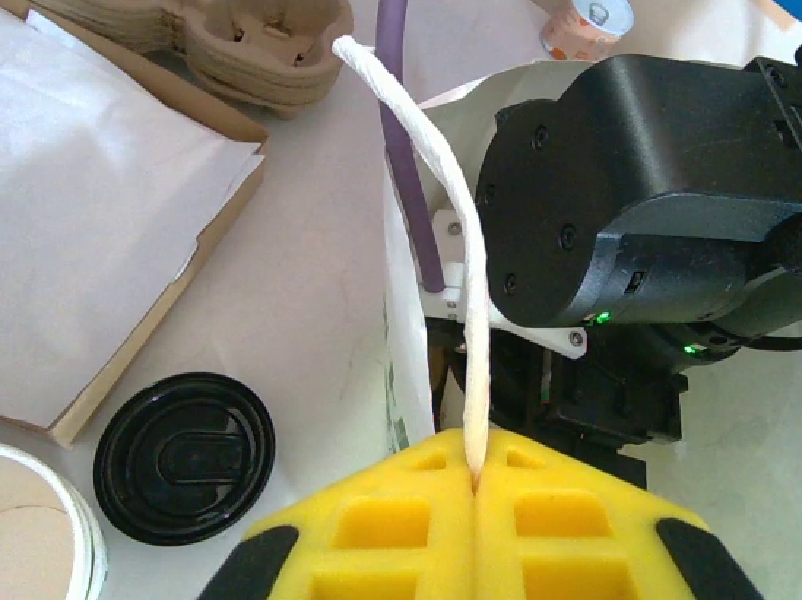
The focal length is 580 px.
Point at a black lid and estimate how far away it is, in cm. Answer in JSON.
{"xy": [183, 462], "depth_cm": 31.9}
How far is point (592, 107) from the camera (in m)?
0.121
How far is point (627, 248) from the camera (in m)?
0.123
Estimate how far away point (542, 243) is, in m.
0.135
